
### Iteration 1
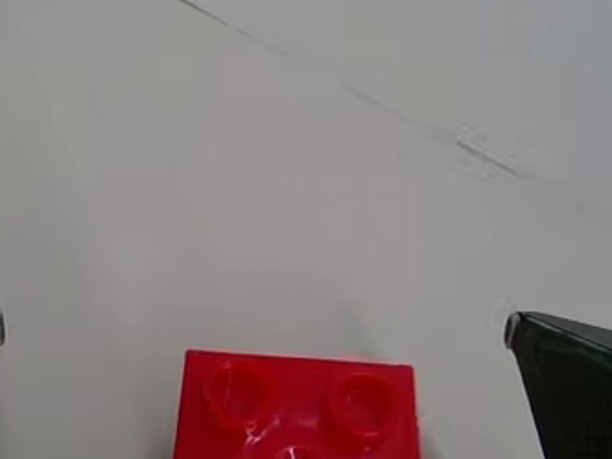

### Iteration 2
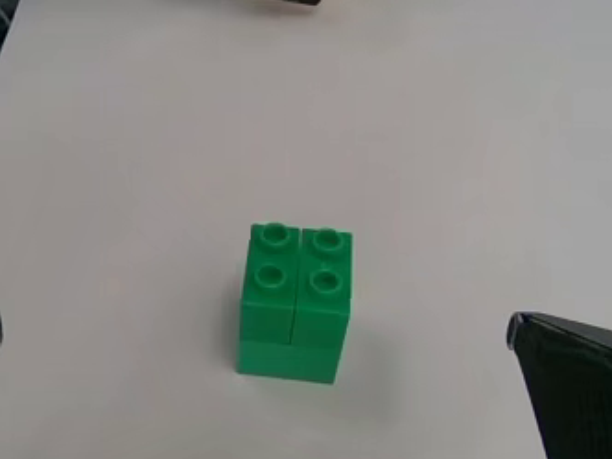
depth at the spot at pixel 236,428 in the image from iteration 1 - 89 mm
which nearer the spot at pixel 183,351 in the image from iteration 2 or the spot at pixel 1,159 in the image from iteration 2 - The spot at pixel 183,351 in the image from iteration 2
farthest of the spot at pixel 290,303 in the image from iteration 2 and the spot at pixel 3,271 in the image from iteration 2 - The spot at pixel 3,271 in the image from iteration 2
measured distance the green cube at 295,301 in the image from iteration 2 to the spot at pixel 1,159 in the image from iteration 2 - 156 mm
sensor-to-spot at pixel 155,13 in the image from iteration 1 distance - 191 mm
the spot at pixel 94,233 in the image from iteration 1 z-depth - 143 mm
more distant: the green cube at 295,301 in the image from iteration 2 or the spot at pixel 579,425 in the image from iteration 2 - The green cube at 295,301 in the image from iteration 2
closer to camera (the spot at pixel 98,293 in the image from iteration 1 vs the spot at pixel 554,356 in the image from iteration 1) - The spot at pixel 554,356 in the image from iteration 1
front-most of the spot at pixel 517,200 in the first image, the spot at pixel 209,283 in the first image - The spot at pixel 209,283 in the first image
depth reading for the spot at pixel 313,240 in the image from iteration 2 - 207 mm
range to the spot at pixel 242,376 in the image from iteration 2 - 222 mm
